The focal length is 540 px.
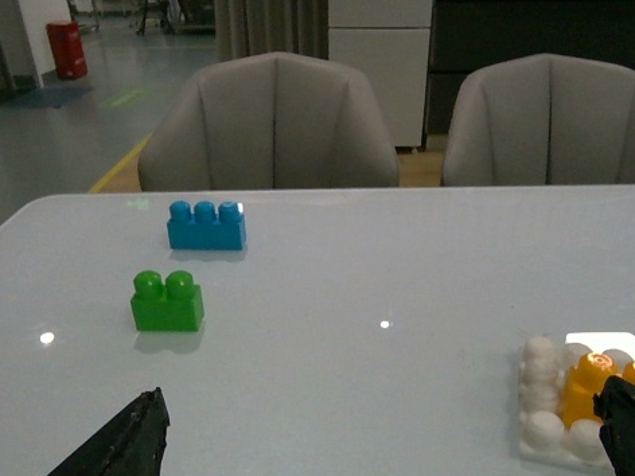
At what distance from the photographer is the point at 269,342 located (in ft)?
1.736

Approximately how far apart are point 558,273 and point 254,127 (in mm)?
646

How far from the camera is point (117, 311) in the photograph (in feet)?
1.912

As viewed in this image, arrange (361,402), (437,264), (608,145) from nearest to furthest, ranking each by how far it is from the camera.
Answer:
(361,402), (437,264), (608,145)

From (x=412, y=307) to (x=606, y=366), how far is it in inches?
8.78

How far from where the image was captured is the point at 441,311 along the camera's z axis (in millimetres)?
574

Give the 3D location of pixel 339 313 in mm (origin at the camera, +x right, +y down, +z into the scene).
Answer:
(24, 82, 572)

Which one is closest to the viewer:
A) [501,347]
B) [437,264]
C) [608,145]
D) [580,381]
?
[580,381]

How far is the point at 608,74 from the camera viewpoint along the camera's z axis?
1033 millimetres

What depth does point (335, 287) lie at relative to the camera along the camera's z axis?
2.045 feet

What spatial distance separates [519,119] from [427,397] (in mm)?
747

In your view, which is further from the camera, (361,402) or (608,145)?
(608,145)

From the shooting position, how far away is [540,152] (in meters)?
1.053

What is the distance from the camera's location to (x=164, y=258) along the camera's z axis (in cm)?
69.2

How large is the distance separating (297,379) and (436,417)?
0.414ft

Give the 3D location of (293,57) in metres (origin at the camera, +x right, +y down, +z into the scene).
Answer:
(-0.046, -0.354, 1.074)

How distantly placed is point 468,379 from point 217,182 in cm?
73.2

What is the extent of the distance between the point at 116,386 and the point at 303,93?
72.1cm

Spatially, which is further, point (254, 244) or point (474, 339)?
point (254, 244)

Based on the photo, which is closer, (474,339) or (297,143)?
(474,339)

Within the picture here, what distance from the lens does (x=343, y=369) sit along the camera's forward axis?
49.2 cm

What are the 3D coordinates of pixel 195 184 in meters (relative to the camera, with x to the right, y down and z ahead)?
(-0.234, -0.101, 1.042)

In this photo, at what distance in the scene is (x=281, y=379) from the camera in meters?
0.480
